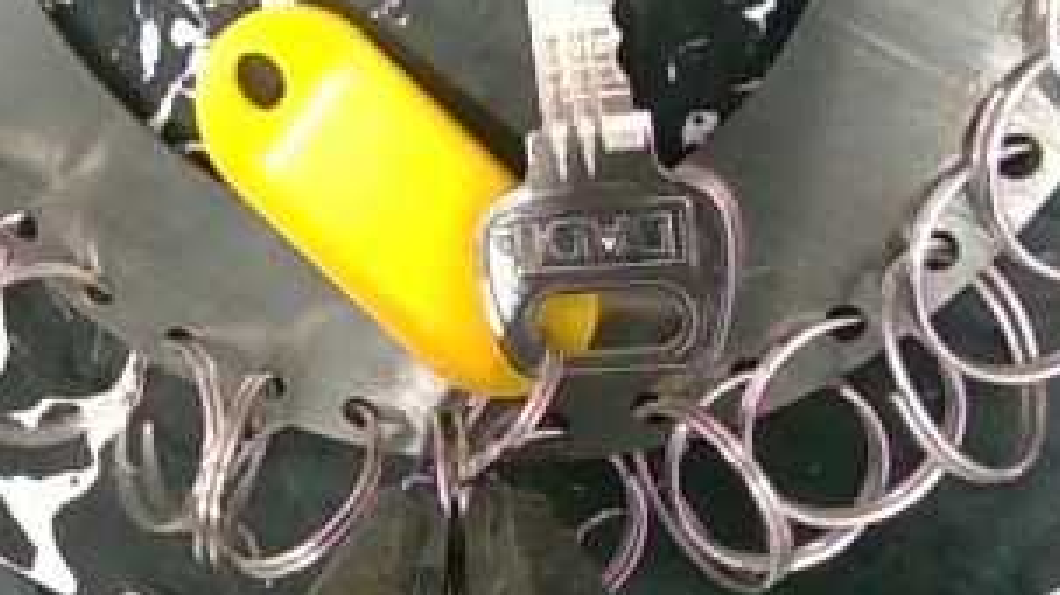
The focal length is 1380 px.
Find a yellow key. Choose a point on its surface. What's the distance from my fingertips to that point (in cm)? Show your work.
Where the fingertips would meet: at (417, 490), depth ≈ 14.9 cm
Yellow key: at (344, 155), depth ≈ 13.6 cm
Ahead = object depth - fingertip depth = 13.6 - 14.9 = -1.3 cm
Right of the fingertips ≈ -0.6 cm
Down from the fingertips ≈ -3.4 cm
Total distance = sqrt(ahead^2 + right^2 + down^2) = sqrt((-1.3)^2 + (-0.6)^2 + (-3.4)^2) = 3.7 cm
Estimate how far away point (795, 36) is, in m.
0.12
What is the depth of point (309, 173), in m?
0.14
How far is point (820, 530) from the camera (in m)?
0.15
